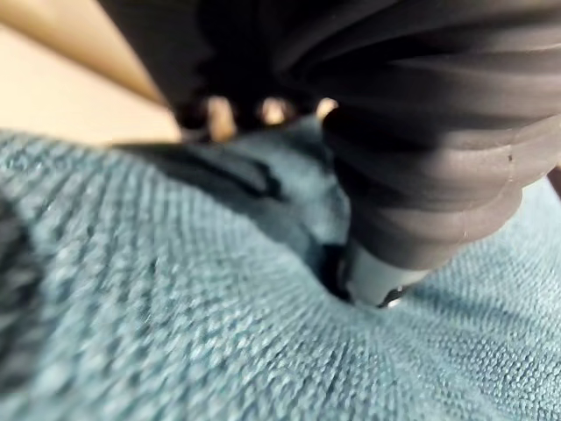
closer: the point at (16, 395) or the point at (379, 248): The point at (16, 395).
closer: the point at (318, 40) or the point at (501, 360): The point at (318, 40).
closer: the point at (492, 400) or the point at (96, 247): The point at (96, 247).
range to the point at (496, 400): 0.085m.
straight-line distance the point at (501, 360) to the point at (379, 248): 0.067m.
